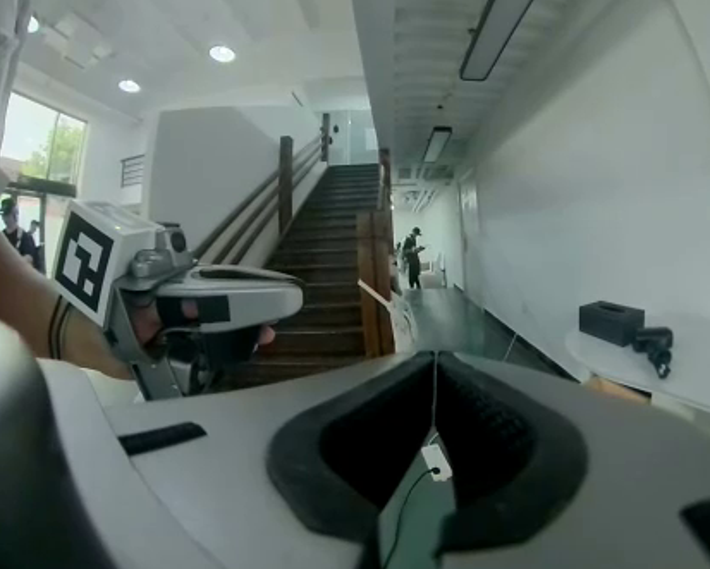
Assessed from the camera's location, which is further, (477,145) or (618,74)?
(477,145)

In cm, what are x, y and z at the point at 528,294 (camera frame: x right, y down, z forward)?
(152.2, 15.7, 198.0)

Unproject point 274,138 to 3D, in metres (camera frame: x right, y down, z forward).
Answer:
(-1.202, -1.913, 3.225)

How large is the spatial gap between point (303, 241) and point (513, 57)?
2990 mm

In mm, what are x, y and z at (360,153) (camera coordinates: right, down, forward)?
(8, -2845, 5257)

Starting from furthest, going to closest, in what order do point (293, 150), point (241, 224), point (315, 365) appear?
point (293, 150), point (241, 224), point (315, 365)

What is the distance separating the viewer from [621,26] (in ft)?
1.201

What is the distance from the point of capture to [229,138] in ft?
7.583

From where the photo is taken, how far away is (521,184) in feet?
5.944

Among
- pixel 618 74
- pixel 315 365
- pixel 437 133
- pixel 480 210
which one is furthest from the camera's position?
pixel 480 210

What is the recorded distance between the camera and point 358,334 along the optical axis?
2078 millimetres

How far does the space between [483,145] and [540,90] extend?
1.447 m

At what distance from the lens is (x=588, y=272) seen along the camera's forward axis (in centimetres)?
112.5

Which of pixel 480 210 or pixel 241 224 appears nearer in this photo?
pixel 241 224

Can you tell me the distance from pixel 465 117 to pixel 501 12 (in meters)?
2.074

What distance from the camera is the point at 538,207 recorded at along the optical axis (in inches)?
62.70

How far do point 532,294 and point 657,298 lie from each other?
4.196 ft

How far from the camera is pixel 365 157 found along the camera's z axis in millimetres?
5216

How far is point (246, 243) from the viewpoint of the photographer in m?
2.670

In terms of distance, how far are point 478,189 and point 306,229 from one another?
95.00 inches

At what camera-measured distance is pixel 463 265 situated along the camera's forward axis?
4.338 m

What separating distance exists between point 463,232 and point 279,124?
11.279 ft

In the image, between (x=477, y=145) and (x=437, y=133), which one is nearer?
(x=437, y=133)
